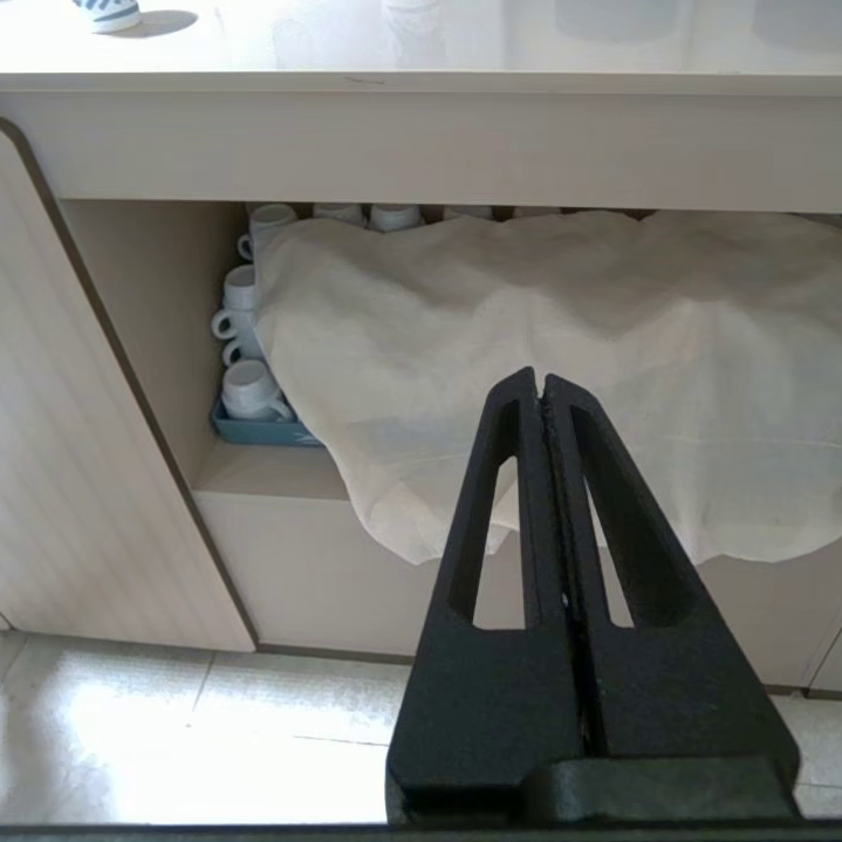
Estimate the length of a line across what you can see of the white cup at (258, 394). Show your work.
Actual span ≈ 7.2 cm
Edges: (258, 361), (258, 419)
Span in pixels = 419 - 361 = 58 px
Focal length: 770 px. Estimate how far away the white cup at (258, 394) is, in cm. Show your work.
Distance = focal length * actual span / span in pixels = 770 * 7.2 / 58 = 95.6 cm
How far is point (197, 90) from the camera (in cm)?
56.0
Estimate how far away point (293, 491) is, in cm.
91.3
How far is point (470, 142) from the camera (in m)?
0.57
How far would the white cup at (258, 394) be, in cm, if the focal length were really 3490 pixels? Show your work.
Distance = focal length * actual span / span in pixels = 3490 * 7.2 / 58 = 433.2 cm
